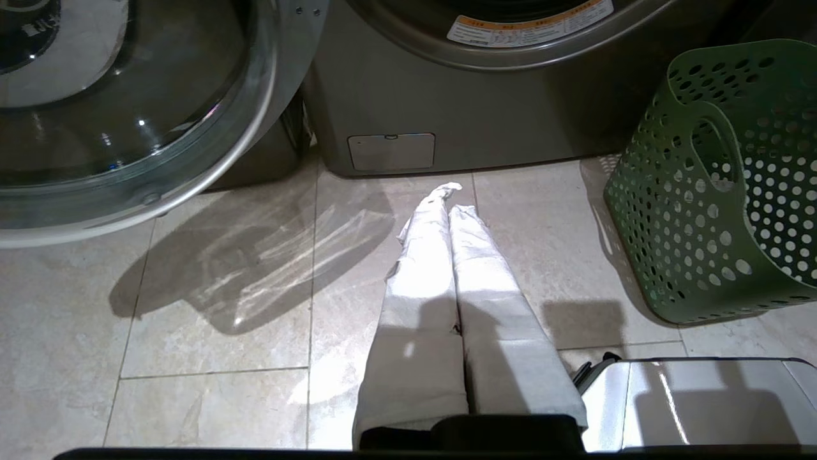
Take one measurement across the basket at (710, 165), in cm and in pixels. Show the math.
Actual span ≈ 43.5 cm
Endpoints: (710, 47), (710, 322)
Span in the image = 322 − 47 = 275 px
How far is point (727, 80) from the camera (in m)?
0.700
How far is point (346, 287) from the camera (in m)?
0.796
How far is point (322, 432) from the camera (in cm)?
68.6
